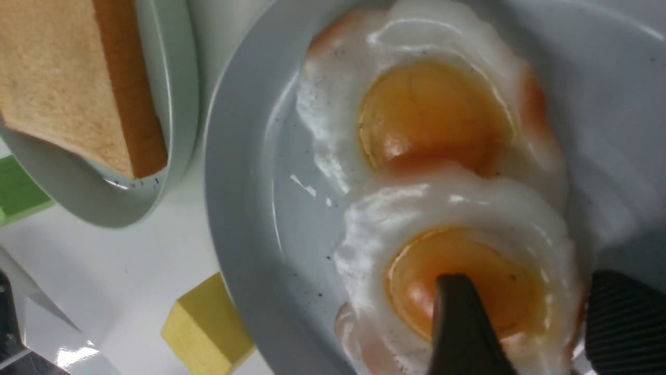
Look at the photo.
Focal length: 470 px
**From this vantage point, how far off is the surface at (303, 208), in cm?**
17.3 centimetres.

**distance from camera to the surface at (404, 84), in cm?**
It's about 11.9 centimetres away.

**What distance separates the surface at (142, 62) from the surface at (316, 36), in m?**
Roughly 0.095 metres.

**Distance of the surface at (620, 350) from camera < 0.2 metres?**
yep

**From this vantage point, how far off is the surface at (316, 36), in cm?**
Depth: 13.0 centimetres.

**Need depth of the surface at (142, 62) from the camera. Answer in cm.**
19.0 centimetres, roughly.

